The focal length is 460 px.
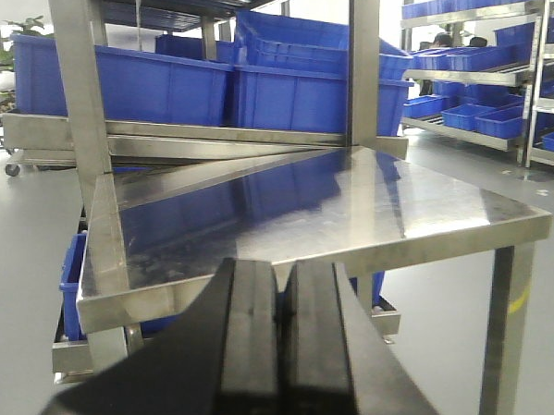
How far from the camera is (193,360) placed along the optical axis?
0.247ft

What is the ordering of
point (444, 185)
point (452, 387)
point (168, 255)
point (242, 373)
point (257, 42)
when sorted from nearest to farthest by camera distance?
1. point (242, 373)
2. point (168, 255)
3. point (444, 185)
4. point (257, 42)
5. point (452, 387)

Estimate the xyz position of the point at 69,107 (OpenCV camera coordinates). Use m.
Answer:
(-0.375, -0.181, 0.823)

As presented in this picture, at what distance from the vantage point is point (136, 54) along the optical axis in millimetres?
949

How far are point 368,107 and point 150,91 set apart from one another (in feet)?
1.67

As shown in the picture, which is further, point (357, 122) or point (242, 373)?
point (357, 122)

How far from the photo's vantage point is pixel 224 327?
0.09 metres

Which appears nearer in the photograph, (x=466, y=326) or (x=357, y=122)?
(x=357, y=122)

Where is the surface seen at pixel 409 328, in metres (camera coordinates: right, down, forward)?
(0.465, 0.426, 1.645)

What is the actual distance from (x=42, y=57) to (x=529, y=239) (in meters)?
0.90

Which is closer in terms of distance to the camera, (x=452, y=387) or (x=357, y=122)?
(x=357, y=122)

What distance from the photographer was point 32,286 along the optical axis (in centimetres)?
192.7

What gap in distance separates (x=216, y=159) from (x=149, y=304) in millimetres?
558

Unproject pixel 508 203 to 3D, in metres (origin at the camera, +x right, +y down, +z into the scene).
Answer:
(0.318, -0.005, 0.642)

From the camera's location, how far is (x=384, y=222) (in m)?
0.59

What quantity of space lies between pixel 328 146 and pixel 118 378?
104.4 cm

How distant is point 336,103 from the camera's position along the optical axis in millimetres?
1121

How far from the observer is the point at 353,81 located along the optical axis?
3.492ft

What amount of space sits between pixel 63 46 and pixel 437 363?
1350mm

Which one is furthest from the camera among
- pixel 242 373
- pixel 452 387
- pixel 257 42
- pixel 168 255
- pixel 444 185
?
pixel 452 387

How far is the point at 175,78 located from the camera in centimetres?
100.0

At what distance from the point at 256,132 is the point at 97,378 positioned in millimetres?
949

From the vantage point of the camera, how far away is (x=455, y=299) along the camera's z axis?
5.950ft
